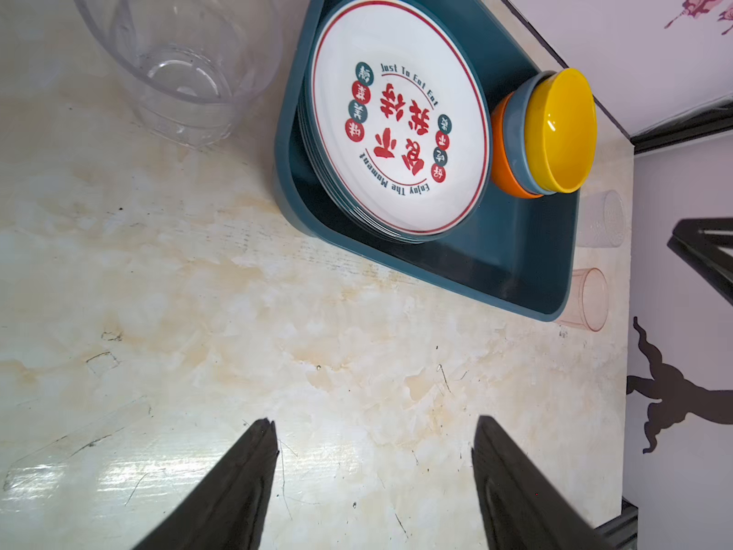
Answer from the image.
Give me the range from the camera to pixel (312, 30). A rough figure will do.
roughly 18 centimetres
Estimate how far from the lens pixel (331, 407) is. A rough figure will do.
roughly 27 centimetres
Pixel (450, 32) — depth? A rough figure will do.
roughly 28 centimetres
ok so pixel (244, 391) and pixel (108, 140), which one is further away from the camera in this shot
pixel (244, 391)
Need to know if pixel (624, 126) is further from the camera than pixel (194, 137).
yes
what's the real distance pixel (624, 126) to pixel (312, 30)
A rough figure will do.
roughly 80 centimetres
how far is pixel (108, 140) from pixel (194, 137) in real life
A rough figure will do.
roughly 5 centimetres
